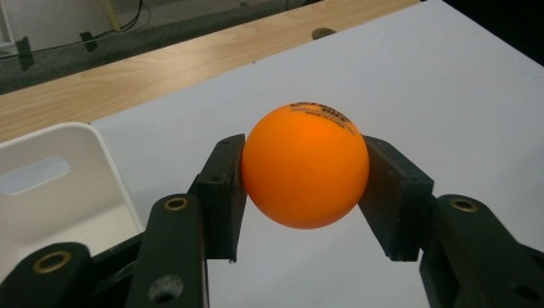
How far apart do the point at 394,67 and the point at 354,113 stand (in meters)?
0.117

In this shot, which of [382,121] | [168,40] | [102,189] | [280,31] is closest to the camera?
[102,189]

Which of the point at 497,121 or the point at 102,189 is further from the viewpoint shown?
the point at 497,121

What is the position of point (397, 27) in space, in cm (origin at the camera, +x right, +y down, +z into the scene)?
(20.0, -20.2, 44.2)

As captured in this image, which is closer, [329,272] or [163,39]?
[329,272]

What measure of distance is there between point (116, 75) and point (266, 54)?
20.4cm

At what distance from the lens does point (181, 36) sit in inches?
58.09

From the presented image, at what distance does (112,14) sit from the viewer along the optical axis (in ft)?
4.606

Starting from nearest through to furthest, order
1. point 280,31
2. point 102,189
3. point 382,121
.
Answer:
1. point 102,189
2. point 382,121
3. point 280,31

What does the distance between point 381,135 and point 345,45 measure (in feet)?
0.524

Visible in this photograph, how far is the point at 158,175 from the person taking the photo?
0.269 meters

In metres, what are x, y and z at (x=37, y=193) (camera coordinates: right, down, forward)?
(-0.165, 0.027, 0.194)

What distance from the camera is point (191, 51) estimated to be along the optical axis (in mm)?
393

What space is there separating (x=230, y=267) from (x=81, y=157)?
0.459 feet

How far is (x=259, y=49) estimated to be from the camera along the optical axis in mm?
412

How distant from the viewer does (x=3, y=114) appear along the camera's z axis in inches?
12.16

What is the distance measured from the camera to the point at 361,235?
0.841ft

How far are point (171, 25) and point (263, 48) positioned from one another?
134.3 cm

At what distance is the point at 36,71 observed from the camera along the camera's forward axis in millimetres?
1279

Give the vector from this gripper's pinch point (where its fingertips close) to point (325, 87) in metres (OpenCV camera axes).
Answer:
(0.057, -0.086, 0.241)

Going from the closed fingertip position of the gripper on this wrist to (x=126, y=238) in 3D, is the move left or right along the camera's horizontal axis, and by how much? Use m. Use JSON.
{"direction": "left", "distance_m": 0.132}

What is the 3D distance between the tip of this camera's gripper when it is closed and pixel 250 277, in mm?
155

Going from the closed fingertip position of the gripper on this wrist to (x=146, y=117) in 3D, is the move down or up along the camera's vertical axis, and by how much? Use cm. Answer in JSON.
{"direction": "up", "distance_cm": 4.2}

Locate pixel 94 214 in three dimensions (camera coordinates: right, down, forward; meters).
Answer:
(-0.153, 0.052, 0.239)

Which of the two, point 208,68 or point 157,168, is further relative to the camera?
point 208,68

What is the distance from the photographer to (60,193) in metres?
0.206

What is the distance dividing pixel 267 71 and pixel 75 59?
4.600ft
